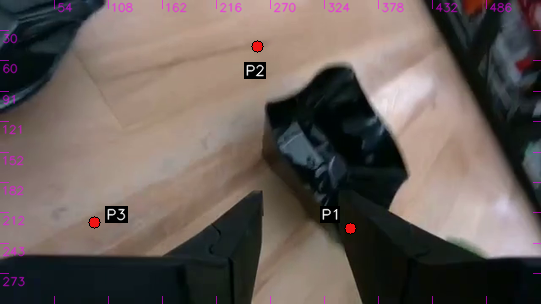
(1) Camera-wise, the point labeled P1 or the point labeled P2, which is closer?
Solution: the point labeled P1
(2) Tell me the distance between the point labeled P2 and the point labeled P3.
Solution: approximately 14.1 cm
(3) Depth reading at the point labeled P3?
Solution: approximately 10.7 cm
